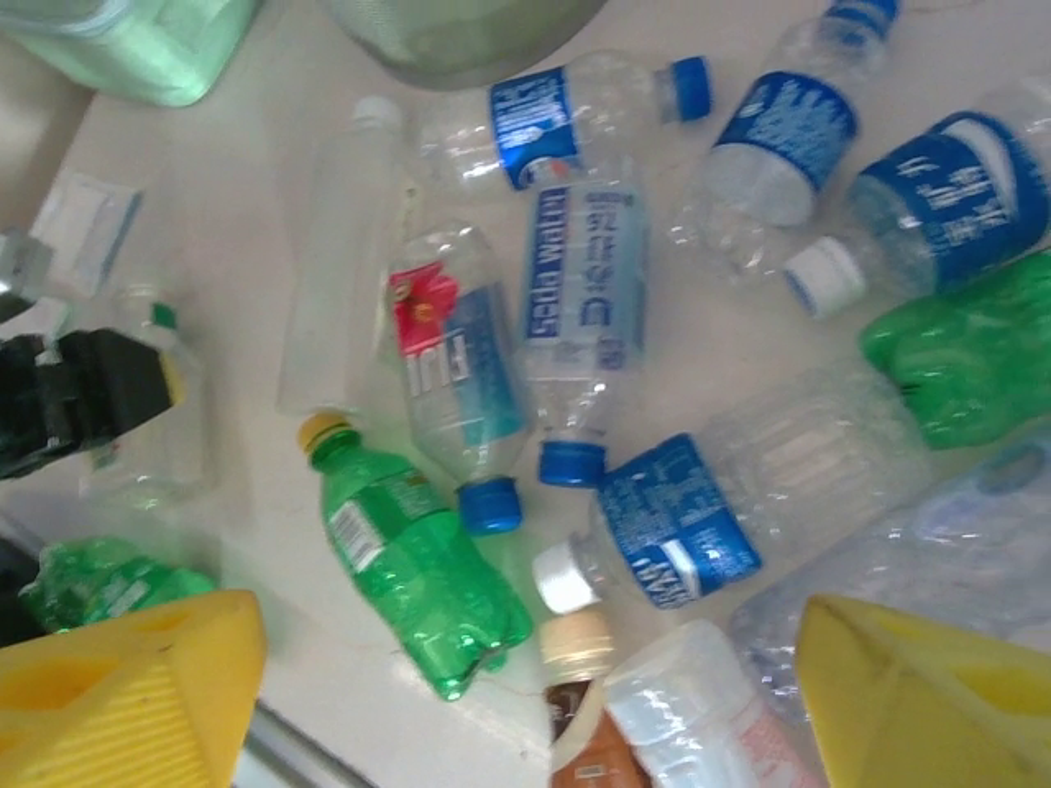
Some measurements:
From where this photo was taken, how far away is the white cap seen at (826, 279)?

The depth is 26.7 cm.

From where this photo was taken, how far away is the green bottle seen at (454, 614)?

The depth is 28.2 cm.

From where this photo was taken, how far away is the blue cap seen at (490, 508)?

The depth is 30.4 cm.

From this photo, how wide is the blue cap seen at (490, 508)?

About 2.9 cm across.

